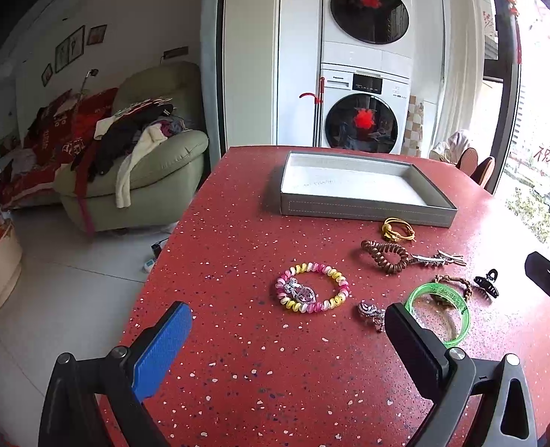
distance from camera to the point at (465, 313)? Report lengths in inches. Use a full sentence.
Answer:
From where the picture was taken, the point at (465, 313) is about 6.1 inches away.
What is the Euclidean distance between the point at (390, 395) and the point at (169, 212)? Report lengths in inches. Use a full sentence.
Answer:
The direct distance between the point at (390, 395) and the point at (169, 212) works out to 43.9 inches.
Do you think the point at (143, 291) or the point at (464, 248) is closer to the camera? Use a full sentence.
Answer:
From the camera's viewpoint, the closer of the point at (143, 291) and the point at (464, 248) is the point at (143, 291).
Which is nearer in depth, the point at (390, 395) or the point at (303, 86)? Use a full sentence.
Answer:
In the comparison between the point at (390, 395) and the point at (303, 86), the closer to the camera is the point at (390, 395).
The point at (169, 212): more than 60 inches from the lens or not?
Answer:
no
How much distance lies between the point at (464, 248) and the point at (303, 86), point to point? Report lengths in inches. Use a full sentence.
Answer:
Going straight from the point at (464, 248) to the point at (303, 86) covers 52.7 inches.
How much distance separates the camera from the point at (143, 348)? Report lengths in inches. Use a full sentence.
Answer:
From the viewpoint of this photo, the point at (143, 348) is 2.6 inches away.
